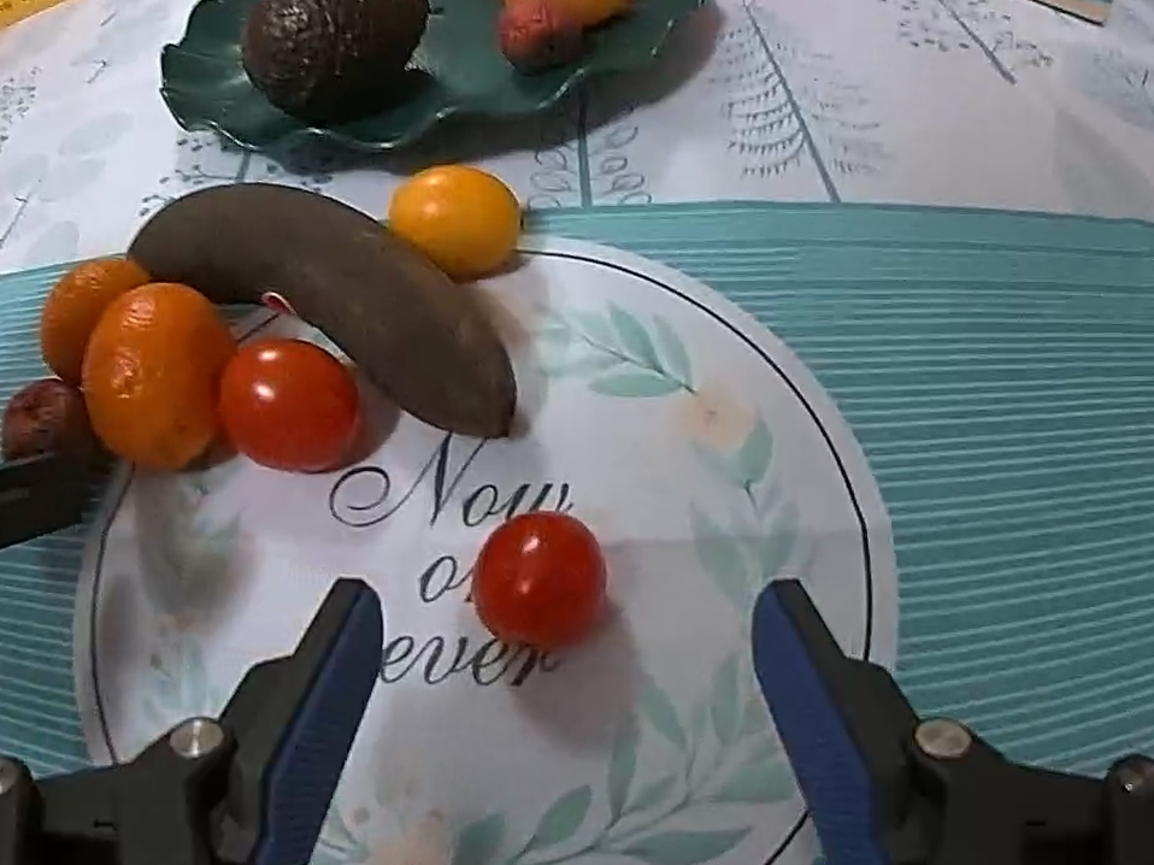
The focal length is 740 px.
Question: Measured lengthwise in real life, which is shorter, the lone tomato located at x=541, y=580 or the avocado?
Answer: The lone tomato.

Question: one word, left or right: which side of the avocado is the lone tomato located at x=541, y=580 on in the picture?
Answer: Right.

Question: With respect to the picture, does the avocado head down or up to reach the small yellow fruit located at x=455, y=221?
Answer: Down.

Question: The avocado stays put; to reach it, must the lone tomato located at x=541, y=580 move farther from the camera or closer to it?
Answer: Farther.

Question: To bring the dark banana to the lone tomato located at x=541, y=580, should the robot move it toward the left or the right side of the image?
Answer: Right.

